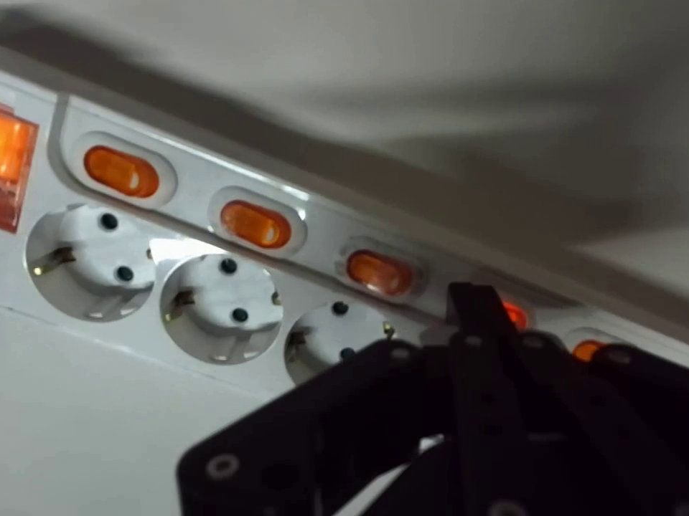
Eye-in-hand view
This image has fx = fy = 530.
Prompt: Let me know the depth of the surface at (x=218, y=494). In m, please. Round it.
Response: Roughly 0.08 m

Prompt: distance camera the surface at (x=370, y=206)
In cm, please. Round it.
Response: Roughly 17 cm

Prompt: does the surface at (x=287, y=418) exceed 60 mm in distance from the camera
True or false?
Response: True

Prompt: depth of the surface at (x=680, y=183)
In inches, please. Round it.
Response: Roughly 8 in

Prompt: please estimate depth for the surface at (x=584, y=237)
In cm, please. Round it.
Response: Roughly 20 cm

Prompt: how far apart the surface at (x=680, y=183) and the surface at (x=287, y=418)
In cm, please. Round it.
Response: Roughly 18 cm

